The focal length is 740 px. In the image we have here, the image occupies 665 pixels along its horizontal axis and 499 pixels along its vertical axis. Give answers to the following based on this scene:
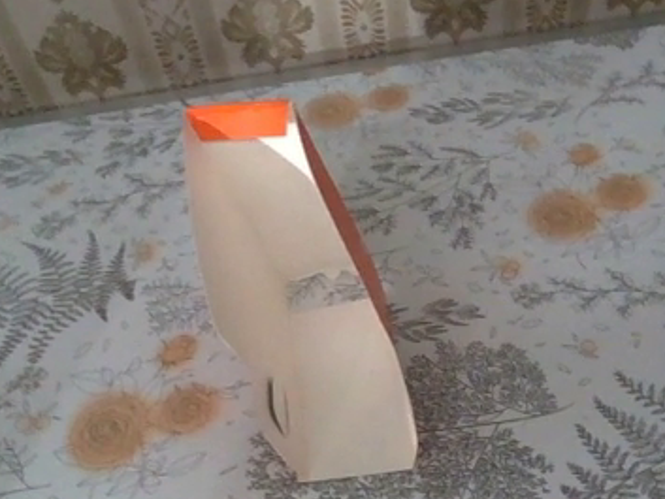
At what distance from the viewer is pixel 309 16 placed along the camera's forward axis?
56.7 centimetres

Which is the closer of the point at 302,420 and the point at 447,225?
the point at 302,420

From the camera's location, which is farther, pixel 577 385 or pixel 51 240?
pixel 51 240

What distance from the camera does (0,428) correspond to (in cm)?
38.9

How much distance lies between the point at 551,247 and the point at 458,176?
80mm

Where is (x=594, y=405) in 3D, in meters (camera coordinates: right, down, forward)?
(0.129, 0.077, 0.351)

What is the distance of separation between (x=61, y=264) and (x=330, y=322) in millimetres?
180

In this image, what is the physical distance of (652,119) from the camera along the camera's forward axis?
18.92 inches

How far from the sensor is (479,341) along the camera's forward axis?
0.385 meters

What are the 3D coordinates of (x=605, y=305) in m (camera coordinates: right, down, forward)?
(0.148, 0.030, 0.389)

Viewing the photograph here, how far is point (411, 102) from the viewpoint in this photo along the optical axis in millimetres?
524

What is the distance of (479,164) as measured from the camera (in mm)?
473

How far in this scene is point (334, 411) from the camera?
1.206 ft

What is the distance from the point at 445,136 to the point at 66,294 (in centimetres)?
26.0

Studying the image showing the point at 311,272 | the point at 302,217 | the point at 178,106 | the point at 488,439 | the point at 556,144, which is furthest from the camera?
the point at 178,106

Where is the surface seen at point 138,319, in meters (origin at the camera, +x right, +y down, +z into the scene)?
(-0.111, 0.041, 0.426)

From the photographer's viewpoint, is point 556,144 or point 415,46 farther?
point 415,46

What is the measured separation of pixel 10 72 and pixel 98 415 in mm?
317

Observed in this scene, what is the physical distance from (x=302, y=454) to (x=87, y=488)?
109 millimetres

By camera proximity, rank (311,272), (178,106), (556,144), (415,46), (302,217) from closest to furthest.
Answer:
1. (302,217)
2. (311,272)
3. (556,144)
4. (178,106)
5. (415,46)

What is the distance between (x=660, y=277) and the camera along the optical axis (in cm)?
39.7

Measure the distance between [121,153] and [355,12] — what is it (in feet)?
0.662

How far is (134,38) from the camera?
56.9 centimetres
